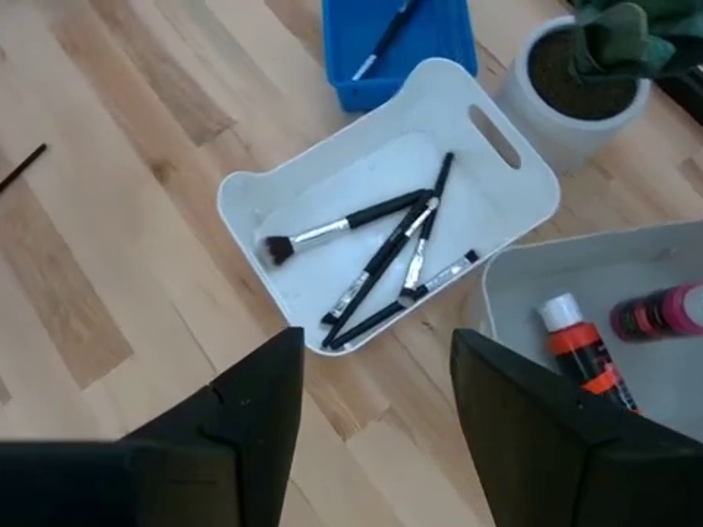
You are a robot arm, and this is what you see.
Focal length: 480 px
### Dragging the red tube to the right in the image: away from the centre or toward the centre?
away from the centre

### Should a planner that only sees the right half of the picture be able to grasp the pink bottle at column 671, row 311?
yes

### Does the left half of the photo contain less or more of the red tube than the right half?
less

